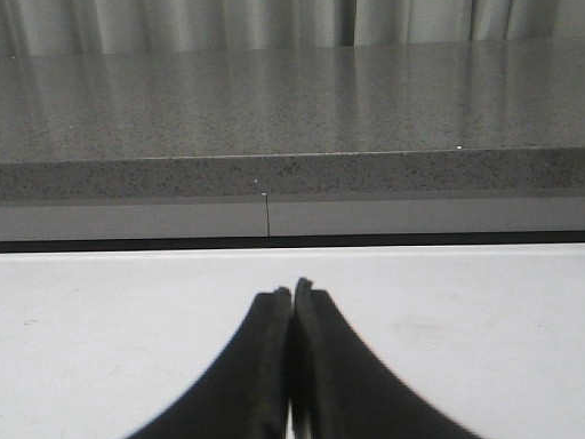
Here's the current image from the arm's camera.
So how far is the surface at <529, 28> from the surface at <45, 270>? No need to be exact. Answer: Estimated: 96 cm.
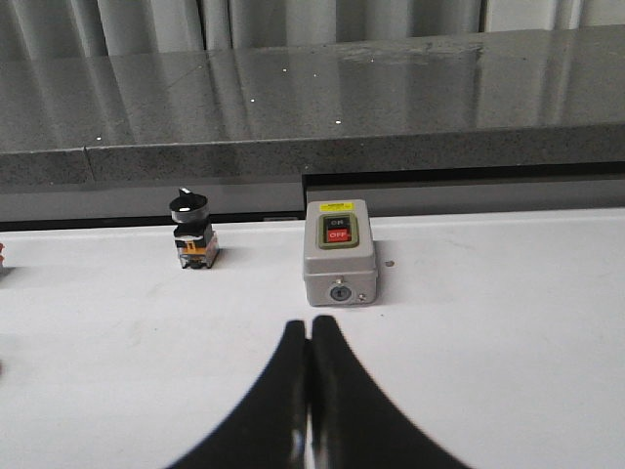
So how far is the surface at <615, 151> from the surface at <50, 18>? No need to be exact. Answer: Estimated: 113 cm.
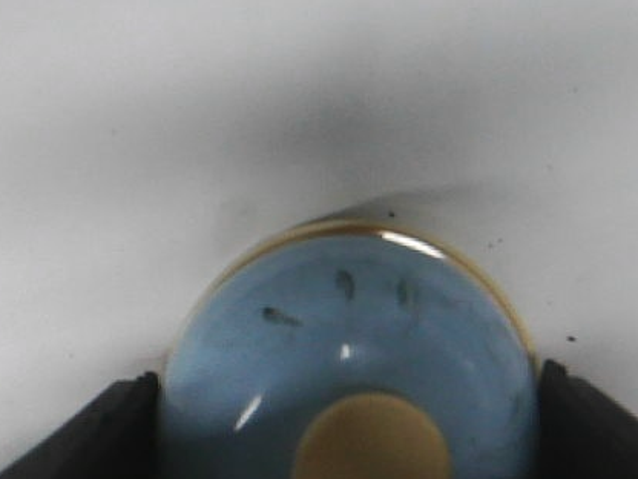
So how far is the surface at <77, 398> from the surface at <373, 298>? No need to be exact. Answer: Estimated: 7 cm.
